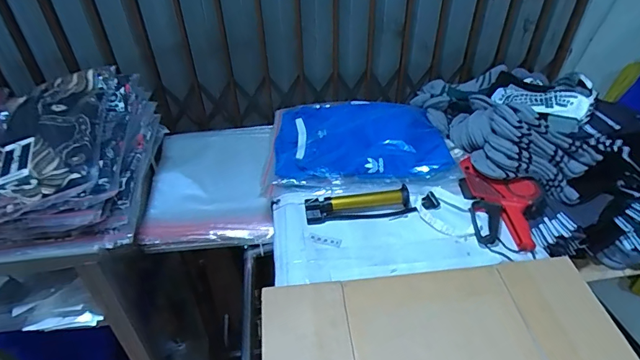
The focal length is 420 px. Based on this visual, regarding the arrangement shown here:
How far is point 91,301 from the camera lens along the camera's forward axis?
763mm

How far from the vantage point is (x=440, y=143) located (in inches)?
35.00

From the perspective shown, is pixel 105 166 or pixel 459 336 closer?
pixel 459 336

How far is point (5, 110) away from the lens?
825 mm

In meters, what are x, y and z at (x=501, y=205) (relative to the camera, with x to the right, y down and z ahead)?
(0.330, 0.046, 0.770)

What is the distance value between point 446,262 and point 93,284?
60.1 cm

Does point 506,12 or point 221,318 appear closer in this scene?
point 221,318

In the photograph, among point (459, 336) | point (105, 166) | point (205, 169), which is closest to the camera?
point (459, 336)

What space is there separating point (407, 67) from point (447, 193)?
1.320m

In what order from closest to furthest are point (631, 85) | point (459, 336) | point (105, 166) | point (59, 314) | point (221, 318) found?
point (459, 336) < point (105, 166) < point (59, 314) < point (631, 85) < point (221, 318)

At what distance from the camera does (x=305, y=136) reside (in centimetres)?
95.9

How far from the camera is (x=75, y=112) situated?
31.44 inches

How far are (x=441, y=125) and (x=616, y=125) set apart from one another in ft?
1.302

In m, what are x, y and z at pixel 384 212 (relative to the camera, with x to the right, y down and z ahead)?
(0.122, 0.062, 0.802)

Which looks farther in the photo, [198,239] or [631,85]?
[631,85]

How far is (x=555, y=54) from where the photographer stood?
78.17 inches

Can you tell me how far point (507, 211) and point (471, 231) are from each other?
76 millimetres

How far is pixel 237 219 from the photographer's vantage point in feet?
3.008

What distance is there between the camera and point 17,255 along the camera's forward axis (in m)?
0.652

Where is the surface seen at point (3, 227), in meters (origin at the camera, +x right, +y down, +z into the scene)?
(-0.461, 0.069, 0.616)

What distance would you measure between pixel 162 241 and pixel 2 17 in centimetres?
146.3

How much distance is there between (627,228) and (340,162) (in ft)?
1.818

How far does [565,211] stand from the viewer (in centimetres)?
81.7
